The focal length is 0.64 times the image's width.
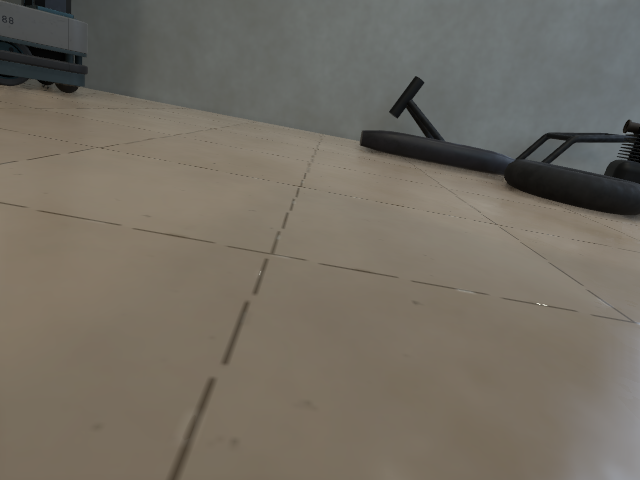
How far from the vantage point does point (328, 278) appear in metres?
0.337

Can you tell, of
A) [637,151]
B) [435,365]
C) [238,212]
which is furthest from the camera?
[637,151]

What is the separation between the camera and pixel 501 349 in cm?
27.7

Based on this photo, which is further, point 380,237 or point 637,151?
point 637,151

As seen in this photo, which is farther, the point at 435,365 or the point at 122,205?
the point at 122,205

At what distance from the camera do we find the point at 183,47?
6.434ft

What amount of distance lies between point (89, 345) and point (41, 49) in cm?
162.2

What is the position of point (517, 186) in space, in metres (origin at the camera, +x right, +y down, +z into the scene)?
(0.590, -0.160, 1.245)

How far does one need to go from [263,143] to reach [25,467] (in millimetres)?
1101

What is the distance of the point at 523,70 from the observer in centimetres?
199.3

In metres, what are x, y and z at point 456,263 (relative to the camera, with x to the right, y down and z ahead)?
(0.145, 0.025, 0.441)

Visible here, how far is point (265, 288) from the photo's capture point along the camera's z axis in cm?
29.8

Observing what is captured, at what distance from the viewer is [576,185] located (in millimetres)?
1105

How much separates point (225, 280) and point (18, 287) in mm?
121

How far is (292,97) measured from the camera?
79.91 inches

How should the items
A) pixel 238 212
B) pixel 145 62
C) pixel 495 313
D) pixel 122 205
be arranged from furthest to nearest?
pixel 145 62
pixel 238 212
pixel 122 205
pixel 495 313

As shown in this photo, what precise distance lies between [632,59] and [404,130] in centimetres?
111.2

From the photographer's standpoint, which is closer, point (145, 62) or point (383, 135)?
point (383, 135)

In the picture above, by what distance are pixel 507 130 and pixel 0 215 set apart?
2178 millimetres

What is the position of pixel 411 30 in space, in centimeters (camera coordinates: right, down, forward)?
(42.6, -97.6, 194.0)

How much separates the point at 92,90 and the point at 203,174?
1689 mm

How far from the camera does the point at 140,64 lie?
6.508ft

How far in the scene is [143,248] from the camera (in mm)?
324
